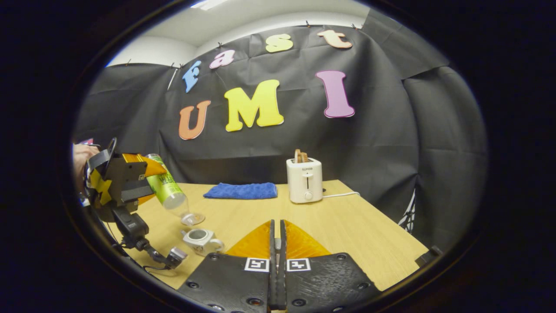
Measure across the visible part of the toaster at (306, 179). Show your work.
Actual size ≈ 12.5 cm
Edges: (287, 181), (321, 179)
Size in pixels = √((321 - 287)² + (181 - 179)²) = 34 px
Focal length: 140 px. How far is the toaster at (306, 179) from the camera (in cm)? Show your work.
Depth = focal length · actual size / size in pixels = 140 · 12.5 / 34 = 51.5 cm
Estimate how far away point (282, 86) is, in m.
0.682
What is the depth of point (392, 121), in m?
0.507
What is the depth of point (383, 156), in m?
0.562
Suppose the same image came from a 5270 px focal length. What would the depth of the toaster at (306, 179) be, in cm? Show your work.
Depth = focal length · actual size / size in pixels = 5270 · 12.5 / 34 = 1937.5 cm
